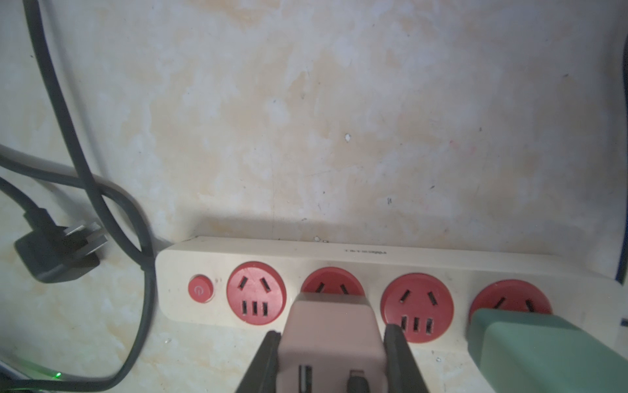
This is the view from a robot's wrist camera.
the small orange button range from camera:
5 inches
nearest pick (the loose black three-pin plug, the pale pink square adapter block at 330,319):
the pale pink square adapter block
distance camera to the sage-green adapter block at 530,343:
3 inches
